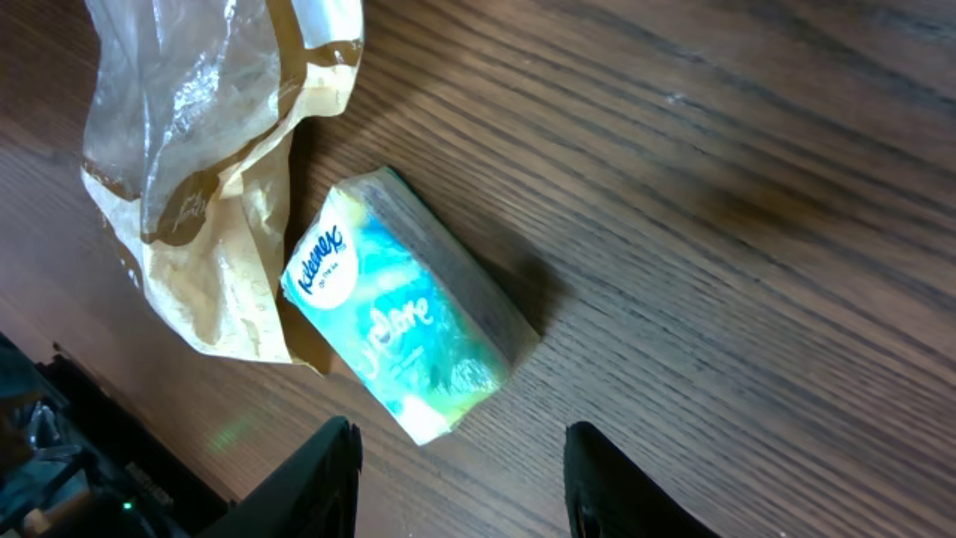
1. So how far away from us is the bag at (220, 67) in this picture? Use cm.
about 10.3 centimeters
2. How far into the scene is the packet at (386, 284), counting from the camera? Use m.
about 0.139 meters
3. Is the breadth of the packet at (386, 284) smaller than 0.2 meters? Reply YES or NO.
YES
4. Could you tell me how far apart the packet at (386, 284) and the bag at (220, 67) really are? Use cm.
about 6.6 centimeters
